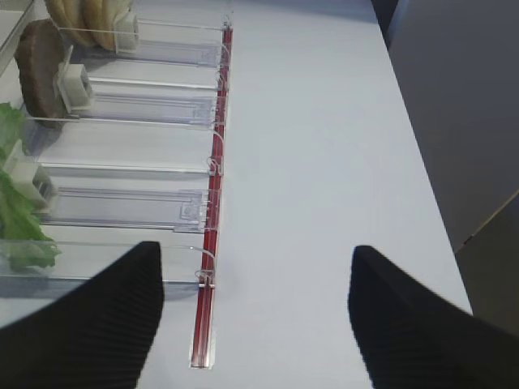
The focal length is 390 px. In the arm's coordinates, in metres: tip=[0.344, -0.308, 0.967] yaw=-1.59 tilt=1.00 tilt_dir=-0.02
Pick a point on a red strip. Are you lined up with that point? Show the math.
Red strip: at (212, 203)
Spot straight below the gripper: (257, 373)
Error right in the image ≈ -0.039 m
Error up in the image ≈ 0.132 m
Image right, in the arm's axes = (cos(yaw), sin(yaw)) = (cos(-1.59), sin(-1.59)) = (-0.019, -1.000)
Image up, in the arm's axes = (-sin(yaw), cos(yaw)) = (1.000, -0.019)
Move = error right * image right + error up * image up = -0.039 * (-0.019, -1.000) + 0.132 * (1.000, -0.019) = (0.133, 0.036) m
Target = tip + move = (0.344, -0.308) + (0.133, 0.036) = (0.477, -0.272) m
Length of the move = sqrt(0.133^2 + 0.036^2) = 0.138 m
Lined up (within 0.02 m)? 0.138 >= 0.02, so no
